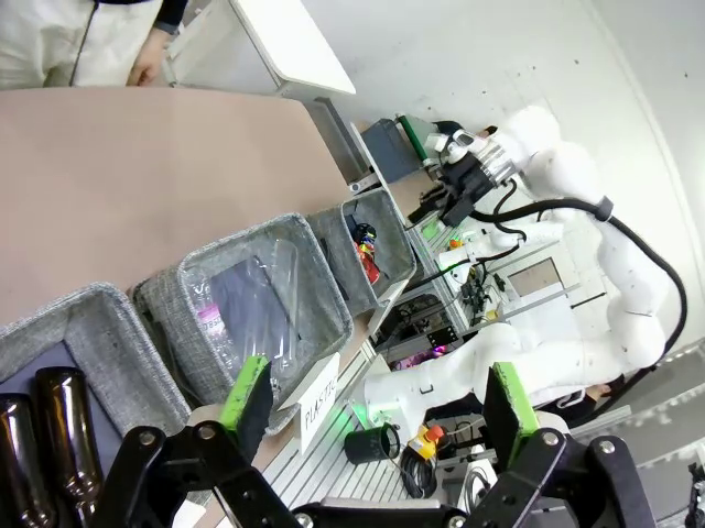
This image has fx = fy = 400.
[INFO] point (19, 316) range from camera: 10.5 in
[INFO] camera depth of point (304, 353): 23.1 in
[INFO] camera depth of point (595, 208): 20.7 in
